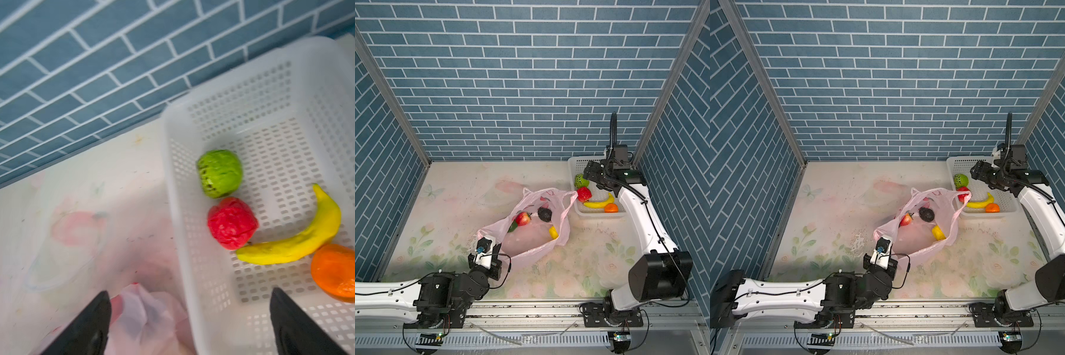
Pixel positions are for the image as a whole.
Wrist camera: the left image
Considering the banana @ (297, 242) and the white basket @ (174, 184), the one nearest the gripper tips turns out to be the white basket.
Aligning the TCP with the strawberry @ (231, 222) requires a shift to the right.
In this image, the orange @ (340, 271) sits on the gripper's right.
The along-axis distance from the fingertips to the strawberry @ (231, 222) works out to 16.7 centimetres.
